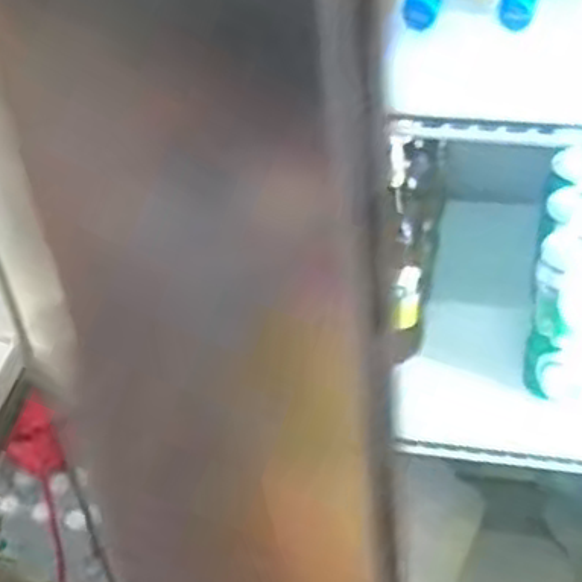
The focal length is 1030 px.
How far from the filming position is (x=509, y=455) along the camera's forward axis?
0.954 meters

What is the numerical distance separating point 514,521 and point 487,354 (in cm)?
32.7

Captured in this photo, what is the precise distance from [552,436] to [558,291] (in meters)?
0.147

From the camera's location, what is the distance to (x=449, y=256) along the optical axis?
118.0cm

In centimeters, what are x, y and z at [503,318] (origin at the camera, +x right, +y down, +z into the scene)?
(23.6, 3.0, 114.0)

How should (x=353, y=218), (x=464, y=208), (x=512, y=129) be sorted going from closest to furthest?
(x=353, y=218) < (x=512, y=129) < (x=464, y=208)

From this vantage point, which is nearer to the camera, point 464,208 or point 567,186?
point 567,186

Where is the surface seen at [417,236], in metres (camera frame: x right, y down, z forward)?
(0.120, -0.052, 0.975)

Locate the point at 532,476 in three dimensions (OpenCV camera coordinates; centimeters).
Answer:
(29.2, 22.4, 124.1)

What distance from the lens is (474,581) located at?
55.27 inches

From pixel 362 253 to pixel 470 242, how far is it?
1.045 meters

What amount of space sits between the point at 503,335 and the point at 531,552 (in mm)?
372

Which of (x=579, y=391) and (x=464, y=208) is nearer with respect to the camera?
(x=579, y=391)

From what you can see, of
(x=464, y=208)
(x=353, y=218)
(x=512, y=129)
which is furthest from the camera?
(x=464, y=208)

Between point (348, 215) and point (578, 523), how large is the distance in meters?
1.127

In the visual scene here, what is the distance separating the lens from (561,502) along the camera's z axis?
3.877ft

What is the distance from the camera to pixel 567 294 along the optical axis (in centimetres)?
92.8

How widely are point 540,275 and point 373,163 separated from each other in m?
0.815

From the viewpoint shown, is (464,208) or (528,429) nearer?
(528,429)

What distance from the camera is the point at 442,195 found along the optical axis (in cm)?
118.5

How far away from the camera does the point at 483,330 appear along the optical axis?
115.8cm

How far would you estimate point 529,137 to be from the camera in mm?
721

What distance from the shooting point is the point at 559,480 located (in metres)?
1.174
